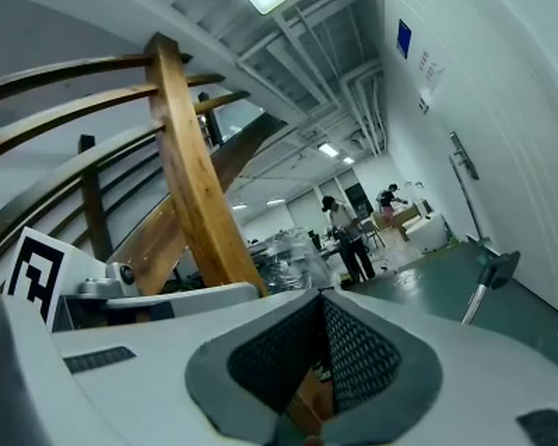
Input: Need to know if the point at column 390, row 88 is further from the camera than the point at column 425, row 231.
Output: no
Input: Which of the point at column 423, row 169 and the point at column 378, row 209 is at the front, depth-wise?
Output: That's the point at column 423, row 169.
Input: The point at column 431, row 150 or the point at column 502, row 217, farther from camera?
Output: I think the point at column 431, row 150.
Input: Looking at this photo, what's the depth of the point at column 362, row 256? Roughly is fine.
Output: It's 3.3 metres away.
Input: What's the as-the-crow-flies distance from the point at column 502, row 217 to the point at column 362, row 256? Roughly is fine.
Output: 2.5 metres or so.
